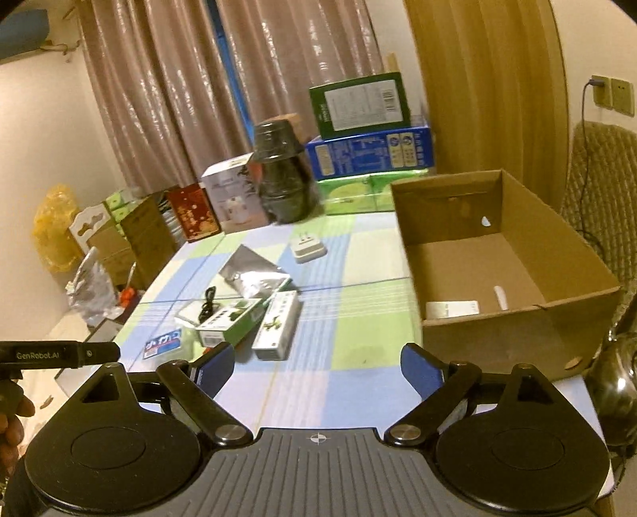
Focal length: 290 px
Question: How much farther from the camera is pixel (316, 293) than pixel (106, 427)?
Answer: approx. 447 millimetres

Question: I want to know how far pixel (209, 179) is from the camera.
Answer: approx. 692 millimetres

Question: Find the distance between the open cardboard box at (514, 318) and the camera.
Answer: approx. 194 millimetres

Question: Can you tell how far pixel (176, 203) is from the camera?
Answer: approx. 724 millimetres

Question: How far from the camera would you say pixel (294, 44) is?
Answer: approx. 1217 millimetres

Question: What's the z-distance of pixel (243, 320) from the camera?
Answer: approx. 422 millimetres

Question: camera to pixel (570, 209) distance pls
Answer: approx. 627 millimetres

